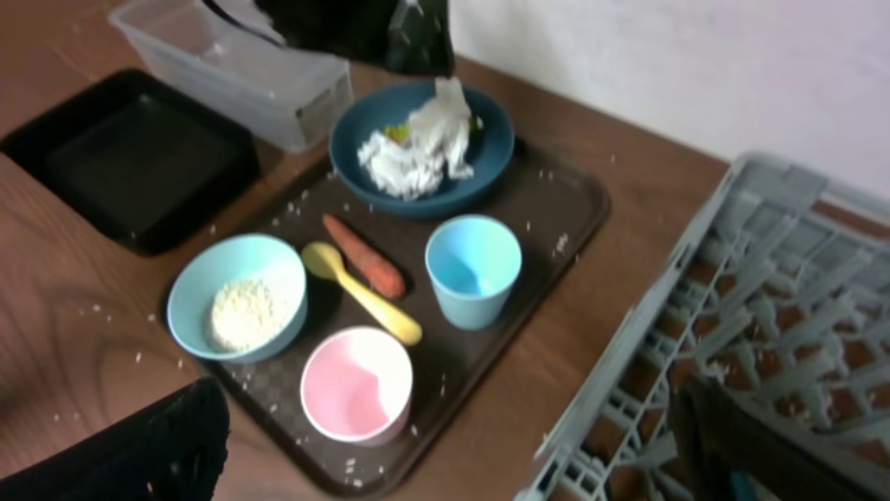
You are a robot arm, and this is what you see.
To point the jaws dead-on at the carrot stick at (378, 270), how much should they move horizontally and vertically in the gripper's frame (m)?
left 0.059 m, down 0.123 m
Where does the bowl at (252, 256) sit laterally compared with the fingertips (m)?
left 0.183 m
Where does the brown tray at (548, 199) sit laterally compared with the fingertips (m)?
right 0.116 m
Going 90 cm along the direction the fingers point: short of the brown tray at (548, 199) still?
no
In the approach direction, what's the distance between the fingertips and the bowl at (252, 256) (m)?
0.317 m
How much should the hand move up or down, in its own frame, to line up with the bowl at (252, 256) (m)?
down 0.116 m
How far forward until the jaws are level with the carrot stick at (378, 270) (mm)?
304 mm
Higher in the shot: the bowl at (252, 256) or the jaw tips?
the bowl at (252, 256)
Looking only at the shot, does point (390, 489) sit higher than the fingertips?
no
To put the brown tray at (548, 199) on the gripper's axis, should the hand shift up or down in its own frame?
down
